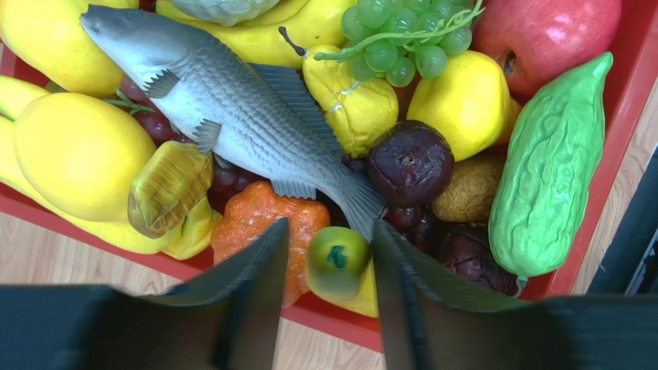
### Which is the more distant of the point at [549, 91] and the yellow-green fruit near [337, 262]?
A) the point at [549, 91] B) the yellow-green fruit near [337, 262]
A

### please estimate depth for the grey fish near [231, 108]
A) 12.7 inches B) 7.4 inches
B

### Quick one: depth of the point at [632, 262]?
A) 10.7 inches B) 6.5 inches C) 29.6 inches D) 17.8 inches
A

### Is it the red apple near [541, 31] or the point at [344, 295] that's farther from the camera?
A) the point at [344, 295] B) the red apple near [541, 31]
B

